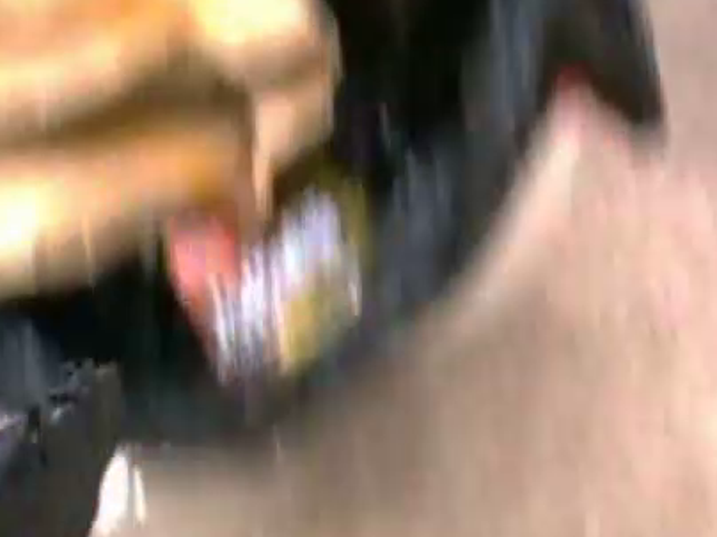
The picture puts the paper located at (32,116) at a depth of 26.9 centimeters.
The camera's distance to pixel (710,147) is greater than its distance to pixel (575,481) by 16.7 centimeters.
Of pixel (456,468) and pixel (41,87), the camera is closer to pixel (41,87).
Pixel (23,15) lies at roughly 27.7 centimeters from the camera.
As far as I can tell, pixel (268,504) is 48.3 centimeters from the camera.
